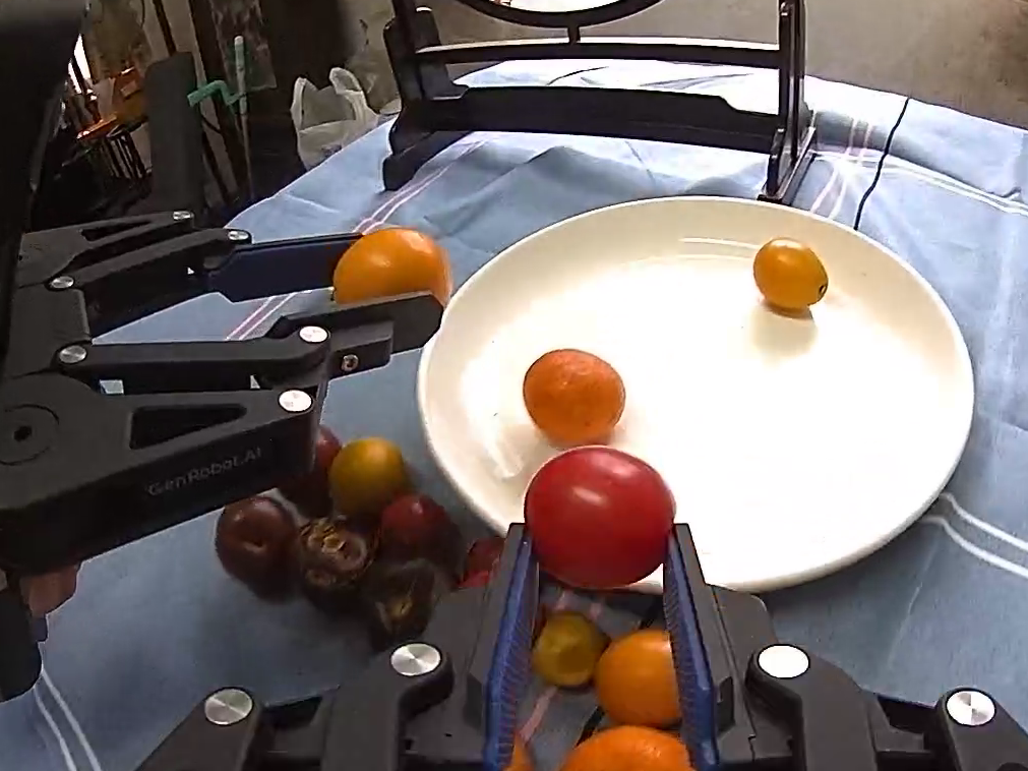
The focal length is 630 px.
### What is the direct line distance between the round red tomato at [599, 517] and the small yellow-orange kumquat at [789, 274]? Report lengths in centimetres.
Close to 23.7 cm.

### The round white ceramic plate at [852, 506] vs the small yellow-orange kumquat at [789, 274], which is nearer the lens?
Pretty sure it's the round white ceramic plate.

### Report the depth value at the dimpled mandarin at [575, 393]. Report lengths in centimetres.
That's 25.9 cm.

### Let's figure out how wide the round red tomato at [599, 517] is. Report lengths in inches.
Around 1.1 in, I'd say.

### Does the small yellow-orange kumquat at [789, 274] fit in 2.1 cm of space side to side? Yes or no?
no

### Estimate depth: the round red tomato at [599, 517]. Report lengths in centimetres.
Around 11.2 cm.

